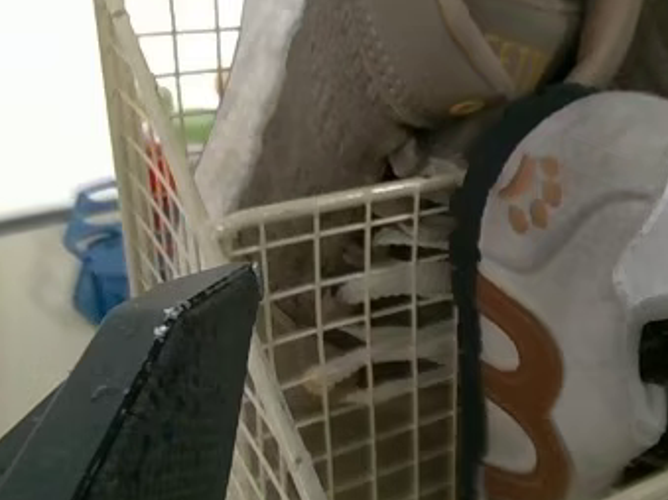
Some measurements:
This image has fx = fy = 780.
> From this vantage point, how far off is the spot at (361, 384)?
approx. 0.218 m
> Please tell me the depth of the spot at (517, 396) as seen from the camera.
approx. 0.166 m
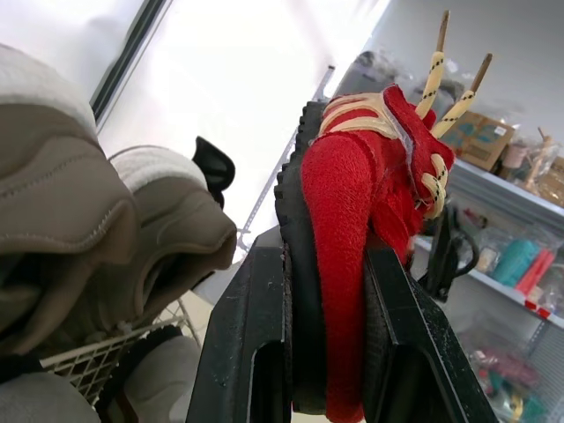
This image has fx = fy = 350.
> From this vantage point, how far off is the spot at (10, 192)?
approx. 0.119 m
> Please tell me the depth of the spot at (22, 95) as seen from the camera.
approx. 0.140 m
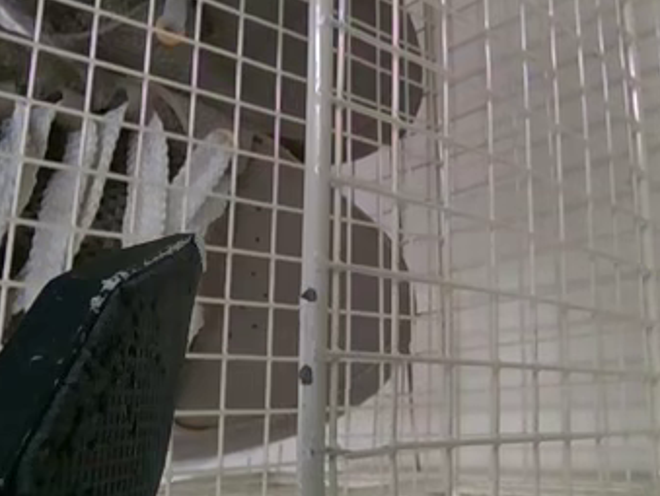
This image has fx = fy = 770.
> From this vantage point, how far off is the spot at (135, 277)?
approx. 0.079 m
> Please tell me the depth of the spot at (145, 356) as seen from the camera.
approx. 0.081 m
